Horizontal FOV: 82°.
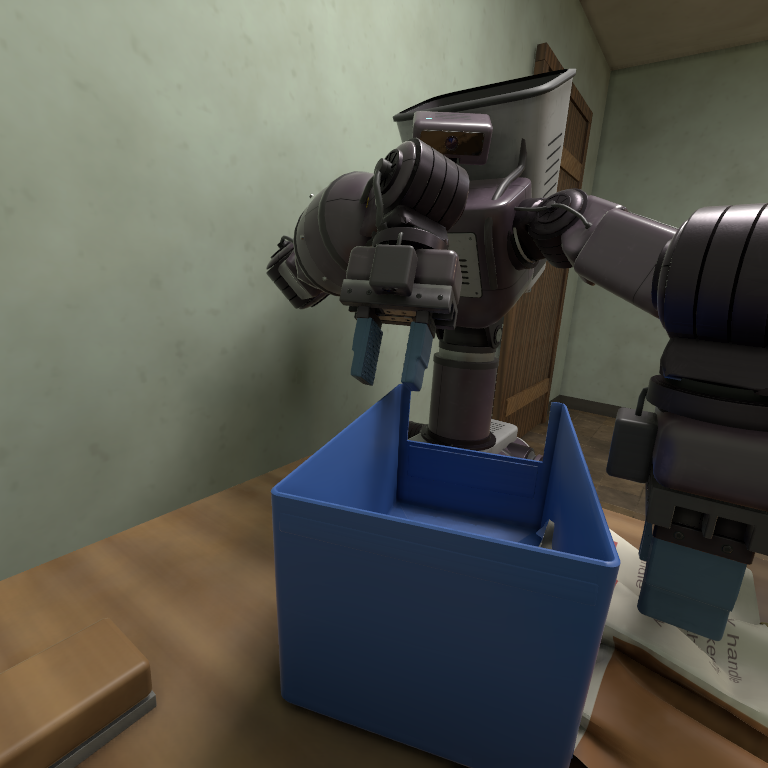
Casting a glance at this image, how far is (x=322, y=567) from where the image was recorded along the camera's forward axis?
0.665 ft

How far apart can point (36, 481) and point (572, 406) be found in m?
3.619

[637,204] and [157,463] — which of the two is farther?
[637,204]

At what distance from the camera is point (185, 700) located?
23.2cm

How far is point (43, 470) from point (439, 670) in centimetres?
82.6

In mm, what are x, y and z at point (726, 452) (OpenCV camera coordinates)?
(156, 31, 199)

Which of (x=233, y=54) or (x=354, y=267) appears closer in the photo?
(x=354, y=267)

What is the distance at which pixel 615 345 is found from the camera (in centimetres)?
338.9

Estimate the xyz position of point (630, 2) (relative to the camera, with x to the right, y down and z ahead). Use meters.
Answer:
(1.331, -2.061, 2.358)

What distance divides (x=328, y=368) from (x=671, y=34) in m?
3.105

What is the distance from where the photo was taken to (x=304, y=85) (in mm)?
1036

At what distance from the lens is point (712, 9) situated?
2378 mm

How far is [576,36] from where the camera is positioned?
2.434 meters

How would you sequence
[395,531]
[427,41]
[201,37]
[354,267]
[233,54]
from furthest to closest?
[427,41] > [233,54] > [201,37] > [354,267] > [395,531]

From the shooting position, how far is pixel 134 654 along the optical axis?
0.733ft

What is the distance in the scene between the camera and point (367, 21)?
115.9 cm

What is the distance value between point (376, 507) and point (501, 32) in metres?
2.098

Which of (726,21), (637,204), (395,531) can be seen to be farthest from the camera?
(637,204)

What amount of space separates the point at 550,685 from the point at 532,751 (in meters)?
0.038

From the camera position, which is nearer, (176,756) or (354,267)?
(176,756)

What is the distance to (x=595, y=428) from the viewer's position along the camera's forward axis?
3.187 meters

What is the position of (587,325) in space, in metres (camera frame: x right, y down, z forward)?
(1.624, -0.467, 3.483)

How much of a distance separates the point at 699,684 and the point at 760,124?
3.742 metres
